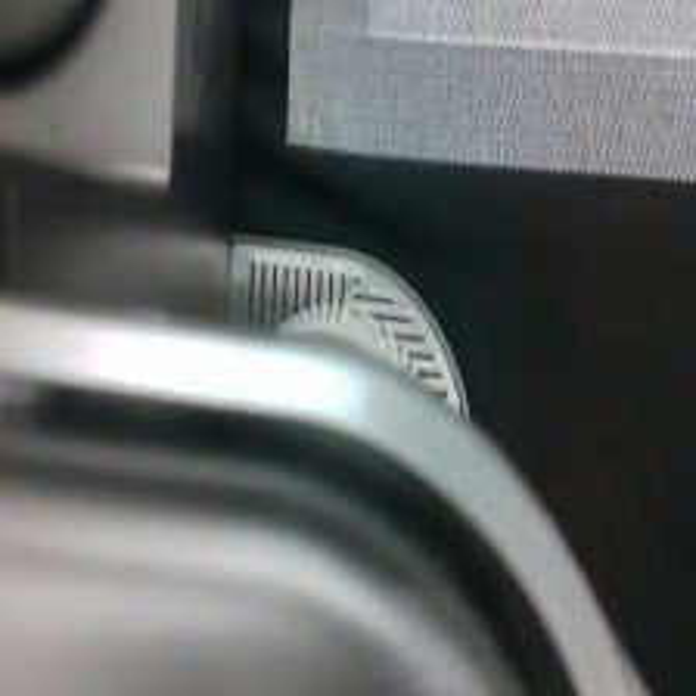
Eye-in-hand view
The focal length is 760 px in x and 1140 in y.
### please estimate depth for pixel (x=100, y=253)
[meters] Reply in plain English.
The camera sees pixel (x=100, y=253) at a depth of 0.206 m.

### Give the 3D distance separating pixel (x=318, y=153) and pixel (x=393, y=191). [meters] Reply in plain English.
The real-world distance between pixel (x=318, y=153) and pixel (x=393, y=191) is approximately 0.041 m.

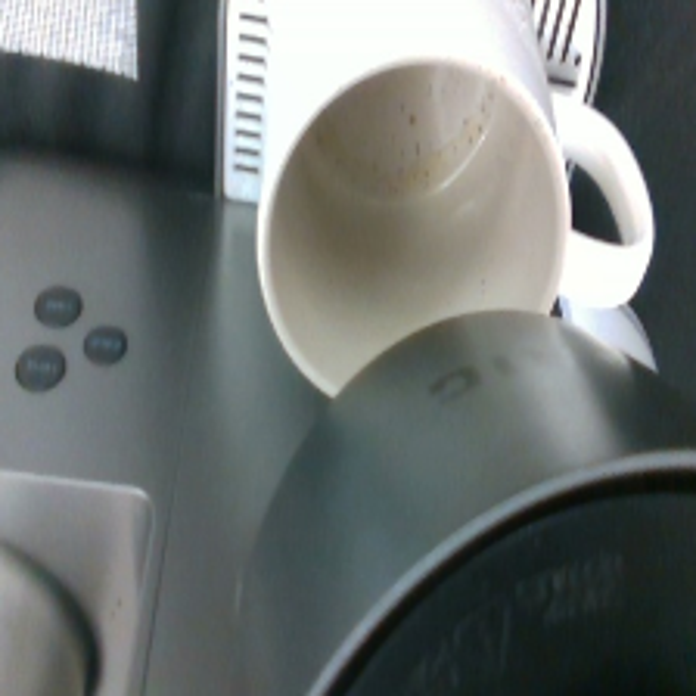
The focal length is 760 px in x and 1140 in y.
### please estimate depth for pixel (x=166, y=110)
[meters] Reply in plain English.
The camera sees pixel (x=166, y=110) at a depth of 0.331 m.

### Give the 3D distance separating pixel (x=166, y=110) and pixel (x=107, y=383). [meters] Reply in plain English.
The real-world distance between pixel (x=166, y=110) and pixel (x=107, y=383) is approximately 0.100 m.

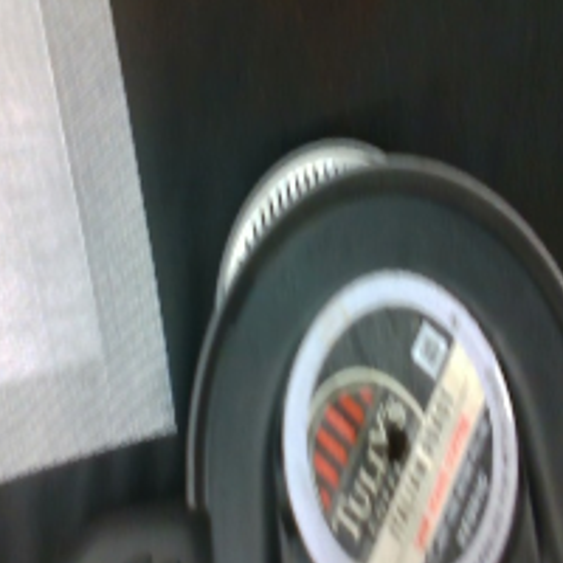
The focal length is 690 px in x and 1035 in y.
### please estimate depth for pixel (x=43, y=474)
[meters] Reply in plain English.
The camera sees pixel (x=43, y=474) at a depth of 0.461 m.

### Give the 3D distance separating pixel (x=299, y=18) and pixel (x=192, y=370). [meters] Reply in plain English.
The real-world distance between pixel (x=299, y=18) and pixel (x=192, y=370) is approximately 0.163 m.

